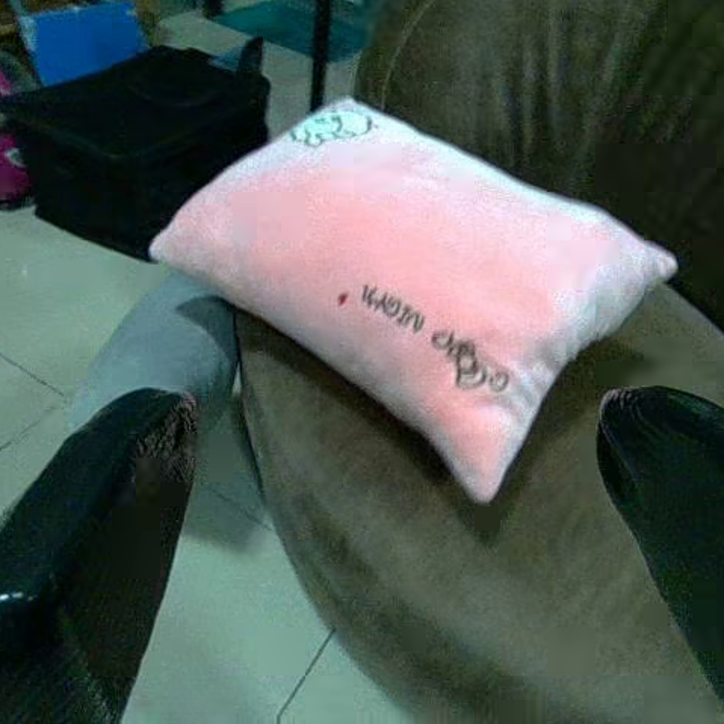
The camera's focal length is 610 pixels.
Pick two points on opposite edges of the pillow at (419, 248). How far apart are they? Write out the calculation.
Real span ≈ 23.0 cm
Opposite edges: (332, 365), (484, 162)
Span in pixels = sqrt((484 - 332)^2 + (365 - 162)^2) = 254 px
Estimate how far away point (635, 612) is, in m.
0.456
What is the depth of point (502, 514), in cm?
48.3
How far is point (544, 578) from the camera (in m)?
0.463
